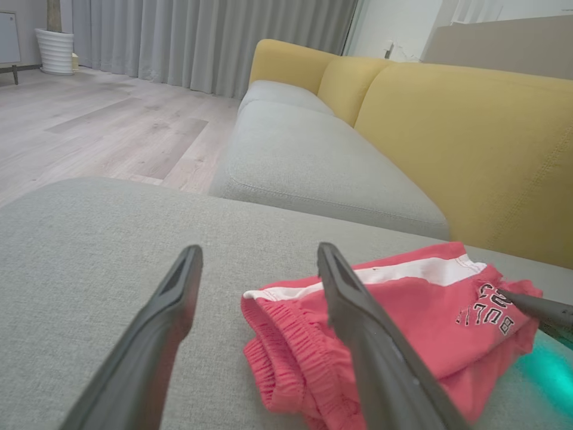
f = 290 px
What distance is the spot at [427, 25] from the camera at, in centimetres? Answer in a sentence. The z-distance from the camera to the spot at [427, 25] is 170.1 cm.
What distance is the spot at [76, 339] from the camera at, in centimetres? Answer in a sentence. The z-distance from the camera to the spot at [76, 339] is 18.7 cm.
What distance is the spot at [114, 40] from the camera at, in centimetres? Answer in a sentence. The z-distance from the camera to the spot at [114, 40] is 312.1 cm.
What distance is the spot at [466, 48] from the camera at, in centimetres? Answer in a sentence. The z-distance from the camera to the spot at [466, 48] is 137.4 cm.
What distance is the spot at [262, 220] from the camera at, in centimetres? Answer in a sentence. The z-distance from the camera to the spot at [262, 220] is 40.6 cm.
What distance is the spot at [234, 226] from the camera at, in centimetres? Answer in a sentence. The z-distance from the camera to the spot at [234, 226] is 36.9 cm.
